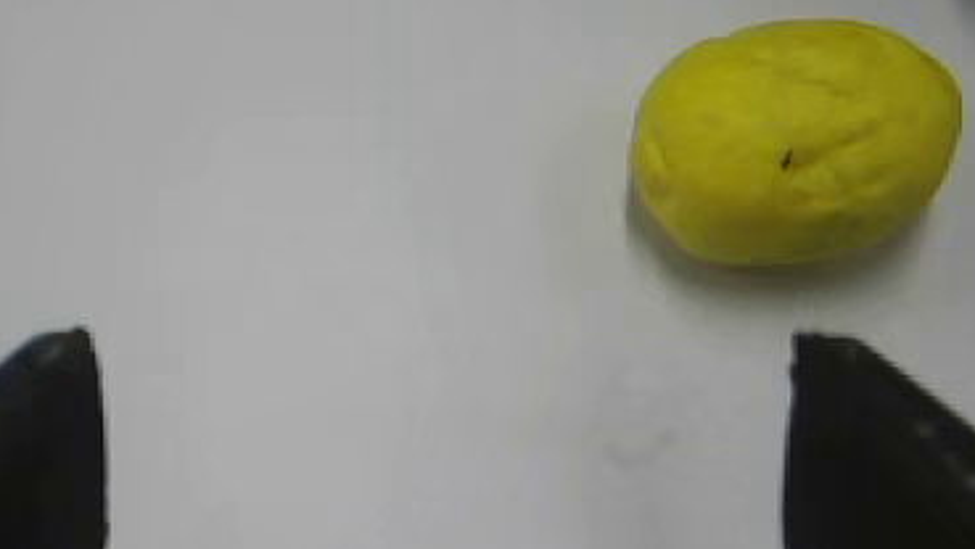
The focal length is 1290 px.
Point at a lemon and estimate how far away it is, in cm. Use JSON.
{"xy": [796, 138], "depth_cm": 31.3}
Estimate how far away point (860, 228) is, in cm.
31.9
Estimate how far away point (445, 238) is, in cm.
36.1
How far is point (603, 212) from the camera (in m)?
0.364
